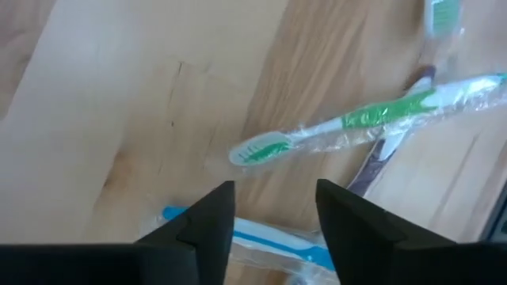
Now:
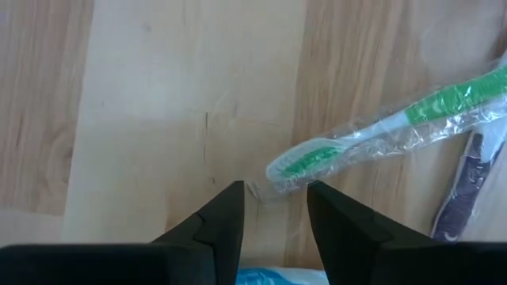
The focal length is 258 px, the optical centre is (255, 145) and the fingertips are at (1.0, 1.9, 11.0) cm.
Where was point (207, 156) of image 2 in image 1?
[172, 101]
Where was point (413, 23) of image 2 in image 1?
[363, 41]
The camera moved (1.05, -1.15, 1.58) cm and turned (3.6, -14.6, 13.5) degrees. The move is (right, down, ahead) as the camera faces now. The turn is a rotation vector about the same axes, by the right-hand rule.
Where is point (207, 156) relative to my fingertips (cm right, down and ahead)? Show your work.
Match in image 1: (172, 101)
Lens distortion: small
Corrected for the turn = (172, 101) rotated by (-3.6, 14.6, -13.5) degrees = (235, 131)
Parallax in x = 235 − 207 = 28 px
Pixels from centre = 235 − 255 = -20 px
Depth = (focal length × move right − pixels from centre × move ahead) ÷ parallax = (258 × 1.05 − (-20) × 1.58) ÷ 28 = (270.9 − (-31.6)) ÷ 28 = 302.5 ÷ 28 = 10.8 cm
Right of the camera = (x − centre x) × depth ÷ focal length = (207 − 255) × 10.8 ÷ 258 = -2.0 cm
Down from the camera = (y − centre y) × depth ÷ focal length = (156 − 145) × 10.8 ÷ 258 = 0.5 cm
From the fingertips = (right, down, depth) − fingertips = (-2.0, 0.5, 10.8) − (1.0, 1.9, 11.0) = (-3.0, -1.4, -0.2) cm
Between the fingers? maybe
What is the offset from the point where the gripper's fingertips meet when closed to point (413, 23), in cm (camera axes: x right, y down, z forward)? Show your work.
Match in image 1: (363, 41)
Lens distortion: small
Corrected for the turn = (363, 41) rotated by (-3.6, 14.6, -13.5) degrees = (416, 14)
Parallax in y = 14 − 23 = -9 px, too small to triangulate
Depth by eye ≈ 11.7 cm
Right of the camera ≈ 7.3 cm
Down from the camera ≈ -5.6 cm
From the fingertips = (right, down, depth) − fingertips = (7.3, -5.6, 11.7) − (1.0, 1.9, 11.0) = (6.3, -7.5, 0.7) cm
Between the fingers? no
